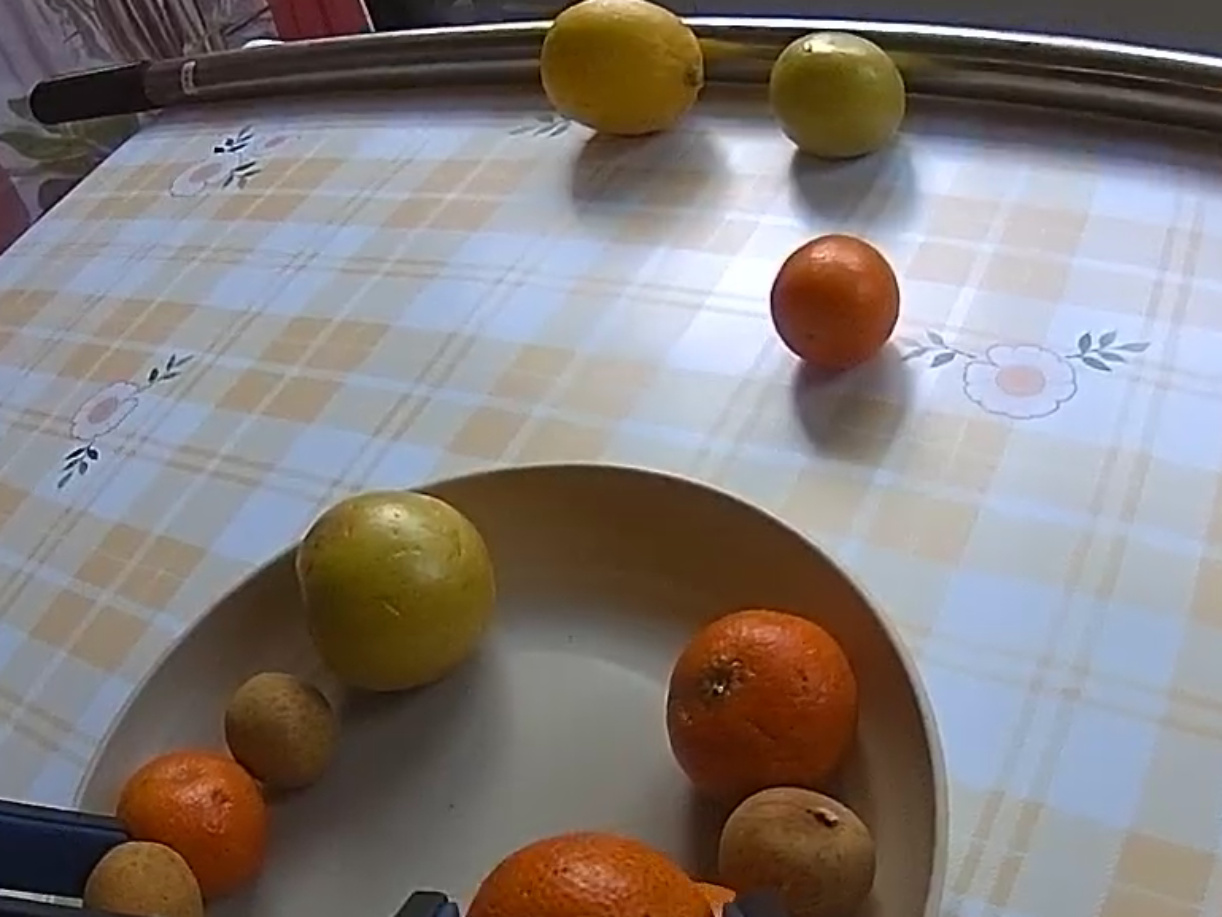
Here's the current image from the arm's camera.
> Hey, which is nearer the camera, the yellow-green fruit at (391, 566) or the brown fruit at (796, 846)?
I'd say the brown fruit.
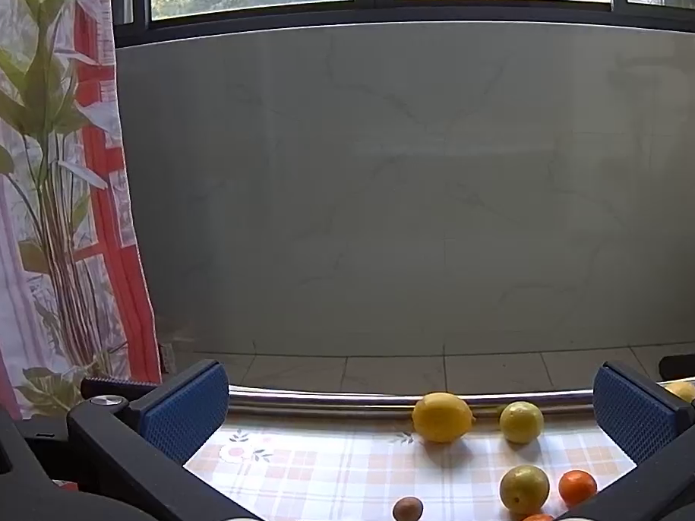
> Hey, which is nearer the camera, the yellow-green fruit at (442, 415) or the small orange at (577, 484)?
I'd say the small orange.
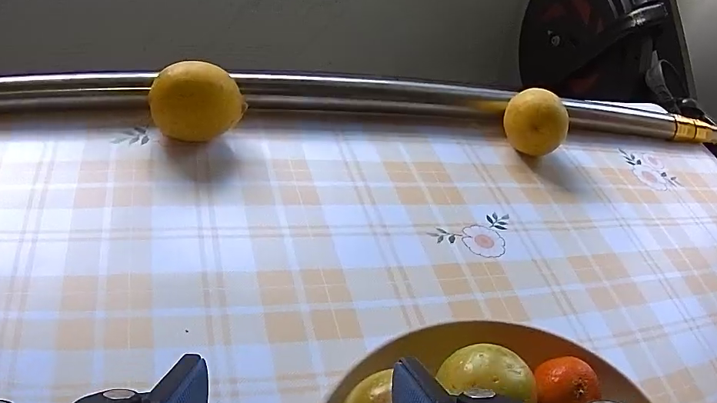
> Hey, which is nearer the camera, the large yellow citrus fruit at (194, 99) or the exercise bike at (600, 26)?
I'd say the large yellow citrus fruit.
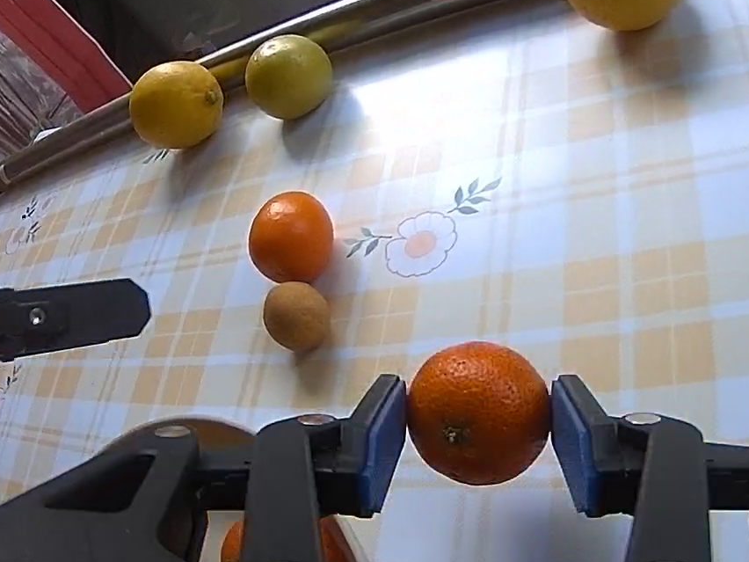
> Hey, which is nearer the camera, the orange at (480, 409) or the yellow-green fruit at (290, 71)?
I'd say the orange.
